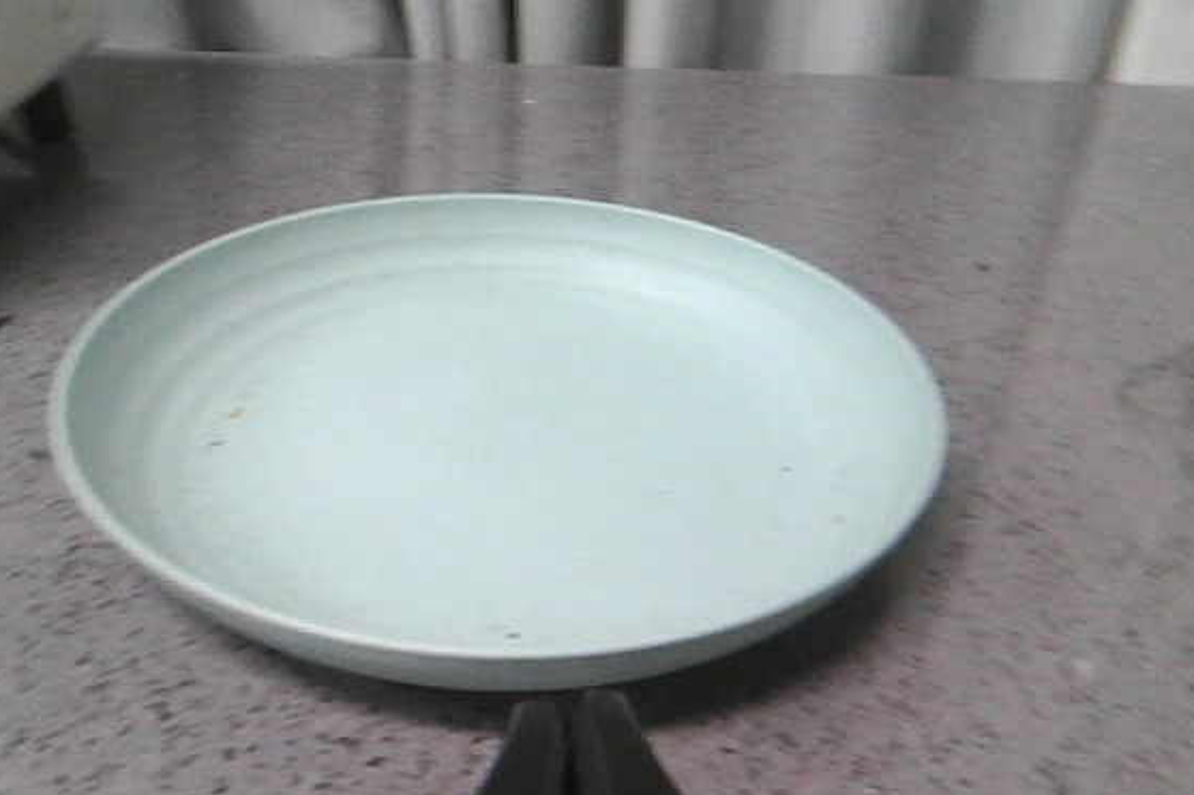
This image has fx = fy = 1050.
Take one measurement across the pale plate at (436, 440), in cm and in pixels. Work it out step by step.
Physical size ≈ 19.0 cm
Opposite edges: (54, 442), (944, 442)
Size in the image = 944 − 54 = 890 px
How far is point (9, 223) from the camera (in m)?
0.367
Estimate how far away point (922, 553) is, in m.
0.246
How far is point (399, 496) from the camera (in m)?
0.247
